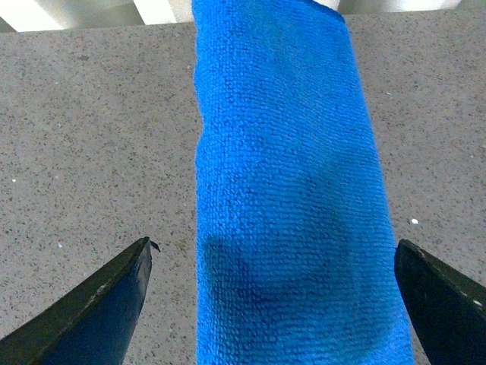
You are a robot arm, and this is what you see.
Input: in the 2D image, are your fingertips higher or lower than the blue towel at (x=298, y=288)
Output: The fingertips are higher in the 2D image.
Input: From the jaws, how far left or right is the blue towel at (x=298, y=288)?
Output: Around 1.1 centimeters right.
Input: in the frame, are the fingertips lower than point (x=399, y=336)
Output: No.
